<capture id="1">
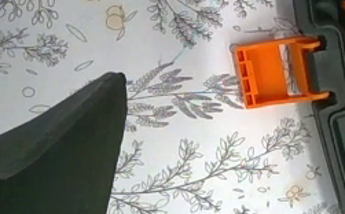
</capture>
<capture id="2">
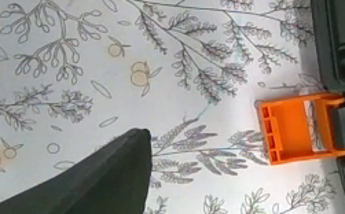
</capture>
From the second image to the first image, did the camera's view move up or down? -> Down
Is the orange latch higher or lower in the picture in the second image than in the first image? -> Lower
